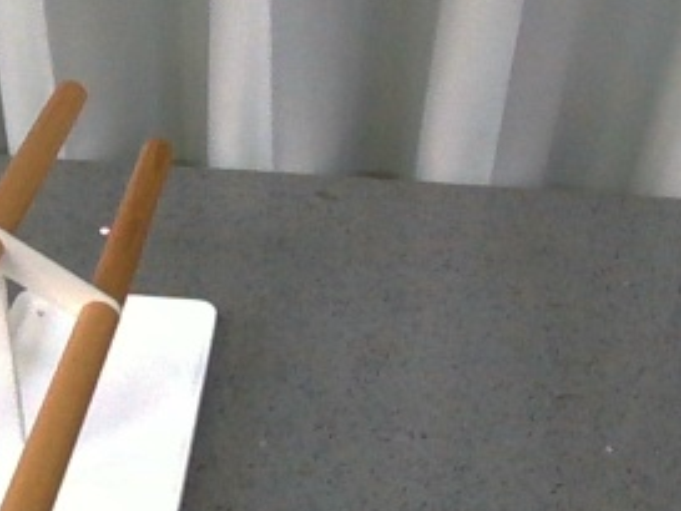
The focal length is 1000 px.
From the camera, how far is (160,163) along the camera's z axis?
45.3 centimetres

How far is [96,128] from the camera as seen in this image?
2.197 ft

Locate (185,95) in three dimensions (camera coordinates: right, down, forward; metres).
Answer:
(-0.109, -0.113, 0.692)

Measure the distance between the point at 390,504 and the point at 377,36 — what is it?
1.049 feet

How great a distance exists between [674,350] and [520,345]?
86mm

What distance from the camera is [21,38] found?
61.7cm

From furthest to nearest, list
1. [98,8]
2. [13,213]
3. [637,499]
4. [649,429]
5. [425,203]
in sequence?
[425,203] > [98,8] > [649,429] > [637,499] > [13,213]

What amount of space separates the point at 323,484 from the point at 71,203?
0.926 ft

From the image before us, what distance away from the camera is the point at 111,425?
1.545ft

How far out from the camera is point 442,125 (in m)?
0.67

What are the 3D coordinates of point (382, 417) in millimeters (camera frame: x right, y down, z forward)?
(20, 79, 497)

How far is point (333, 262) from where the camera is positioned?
0.60 m

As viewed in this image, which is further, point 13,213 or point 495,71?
point 495,71

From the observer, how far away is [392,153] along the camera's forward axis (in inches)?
27.65

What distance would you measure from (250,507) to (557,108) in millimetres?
359

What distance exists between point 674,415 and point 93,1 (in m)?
0.41

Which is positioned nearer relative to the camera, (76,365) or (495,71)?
(76,365)

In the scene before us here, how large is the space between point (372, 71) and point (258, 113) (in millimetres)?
82

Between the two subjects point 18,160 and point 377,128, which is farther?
point 377,128

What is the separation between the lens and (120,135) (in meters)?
0.69

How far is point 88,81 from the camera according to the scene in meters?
0.64

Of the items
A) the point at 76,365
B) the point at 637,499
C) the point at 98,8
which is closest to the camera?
the point at 76,365

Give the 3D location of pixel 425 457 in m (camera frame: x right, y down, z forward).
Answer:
(0.039, 0.094, 0.477)
